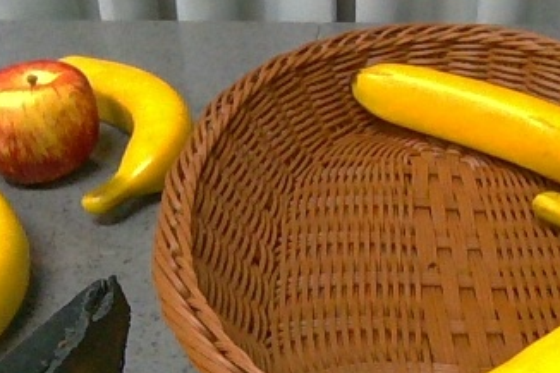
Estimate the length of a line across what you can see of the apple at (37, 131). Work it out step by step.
Real size ≈ 7.1 cm
Edges: (28, 62), (45, 183)
Size in the image = √((45 − 28)² + (183 − 62)²) = 122 px
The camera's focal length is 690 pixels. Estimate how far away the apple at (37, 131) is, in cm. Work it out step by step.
Distance from the camera = focal length × real size ÷ size in the image = 690 × 7.1 ÷ 122 = 40.2 cm
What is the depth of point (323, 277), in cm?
31.6
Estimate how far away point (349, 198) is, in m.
0.37
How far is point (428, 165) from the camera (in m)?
0.40
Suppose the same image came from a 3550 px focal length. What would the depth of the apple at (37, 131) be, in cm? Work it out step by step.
Distance from the camera = focal length × real size ÷ size in the image = 3550 × 7.1 ÷ 122 = 206.6 cm
